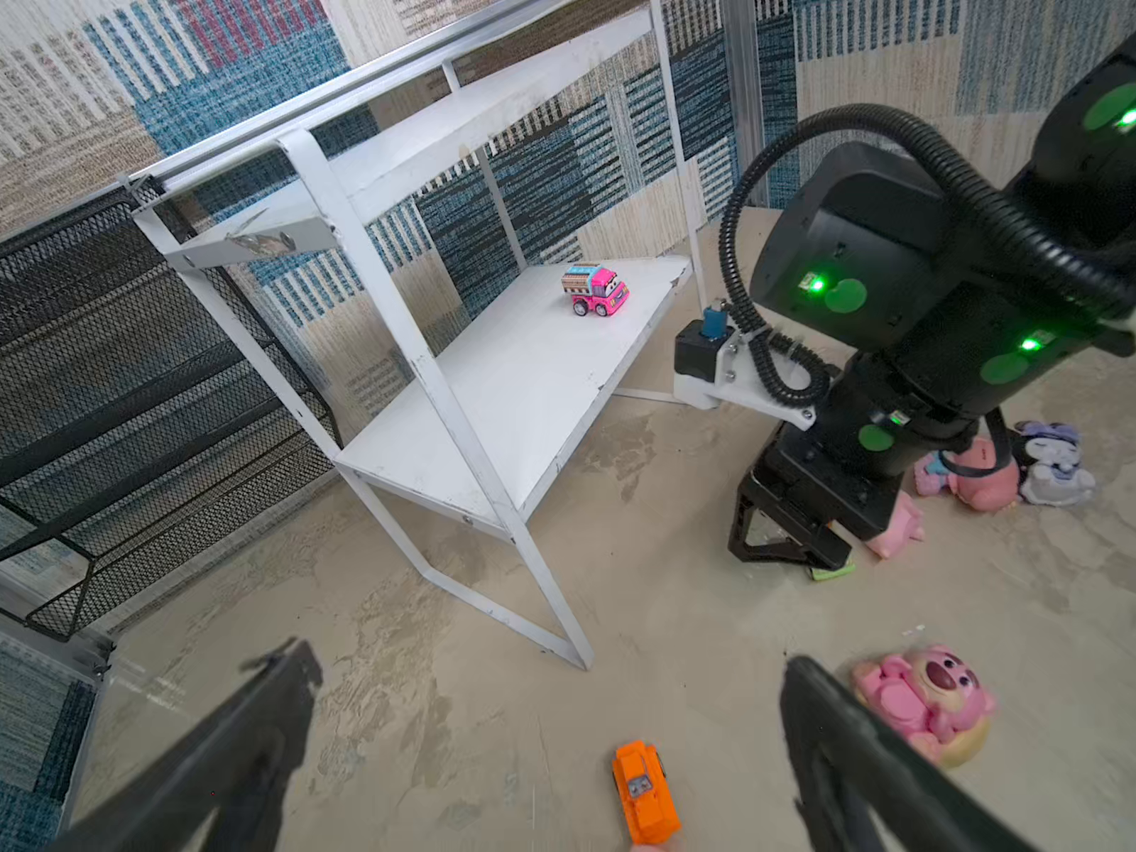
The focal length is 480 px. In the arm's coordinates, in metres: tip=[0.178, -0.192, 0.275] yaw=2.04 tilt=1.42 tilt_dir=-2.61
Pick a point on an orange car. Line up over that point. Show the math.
Orange car: pixel (644, 792)
Spot straight below the gripper: below the image
Error right in the image ≈ -0.022 m
Error up in the image ≈ 0.056 m
Image right, in the arm's axes = (cos(yaw), sin(yaw)) = (cos(2.04), sin(2.04)) = (-0.452, 0.892)
Image up, in the arm's axes = (-sin(yaw), cos(yaw)) = (-0.892, -0.452)
Move = error right · image right + error up · image up = -0.022 · (-0.452, 0.892) + 0.056 · (-0.892, -0.452) = (-0.040, -0.045) m
Target = tip + move = (0.178, -0.192) + (-0.040, -0.045) = (0.138, -0.237) m
Distance to move = √((-0.040)² + (-0.045)²) = 0.060 m
Lined up before the move (within 0.02 m)? 0.060 ≥ 0.02, so no
